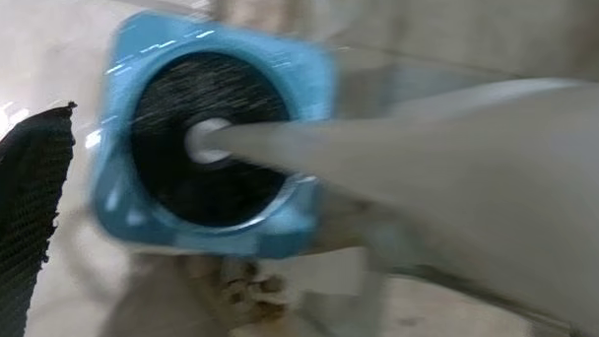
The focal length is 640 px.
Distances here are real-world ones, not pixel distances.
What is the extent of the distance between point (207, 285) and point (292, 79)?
0.19 meters

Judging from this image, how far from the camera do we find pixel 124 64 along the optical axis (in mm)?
262

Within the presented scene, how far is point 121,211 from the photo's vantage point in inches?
10.60

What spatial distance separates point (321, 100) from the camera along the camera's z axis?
29.2 cm

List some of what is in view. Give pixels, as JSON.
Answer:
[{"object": "toilet brush", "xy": [492, 160]}]

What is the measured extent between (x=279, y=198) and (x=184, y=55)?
76 millimetres

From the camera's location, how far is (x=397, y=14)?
1.583 feet

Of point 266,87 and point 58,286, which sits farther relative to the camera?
point 58,286

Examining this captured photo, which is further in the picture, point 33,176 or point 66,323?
point 66,323

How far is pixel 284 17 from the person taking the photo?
419 millimetres

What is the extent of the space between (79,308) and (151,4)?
8.60 inches

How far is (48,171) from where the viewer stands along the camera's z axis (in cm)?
10.6

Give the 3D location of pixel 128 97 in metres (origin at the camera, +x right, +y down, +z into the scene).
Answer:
(-0.073, -0.031, 0.264)

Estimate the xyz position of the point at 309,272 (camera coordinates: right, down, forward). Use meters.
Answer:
(0.004, 0.051, 0.312)

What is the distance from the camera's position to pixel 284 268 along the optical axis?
33.9cm

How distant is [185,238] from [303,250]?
0.06 meters

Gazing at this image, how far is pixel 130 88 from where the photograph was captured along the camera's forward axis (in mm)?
264

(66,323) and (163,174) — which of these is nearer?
(163,174)
